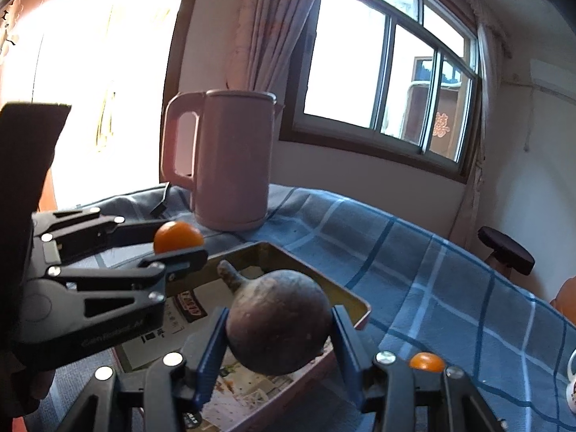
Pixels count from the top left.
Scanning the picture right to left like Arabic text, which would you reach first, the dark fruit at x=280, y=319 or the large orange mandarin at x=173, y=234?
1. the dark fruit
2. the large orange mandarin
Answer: 1
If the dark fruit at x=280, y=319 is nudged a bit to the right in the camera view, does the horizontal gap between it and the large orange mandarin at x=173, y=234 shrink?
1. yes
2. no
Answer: 2
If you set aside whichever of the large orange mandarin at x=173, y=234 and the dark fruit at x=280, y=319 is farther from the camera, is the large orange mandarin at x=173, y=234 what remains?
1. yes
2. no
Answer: 2
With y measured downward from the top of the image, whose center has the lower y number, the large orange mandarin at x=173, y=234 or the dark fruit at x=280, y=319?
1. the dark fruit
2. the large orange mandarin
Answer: 2
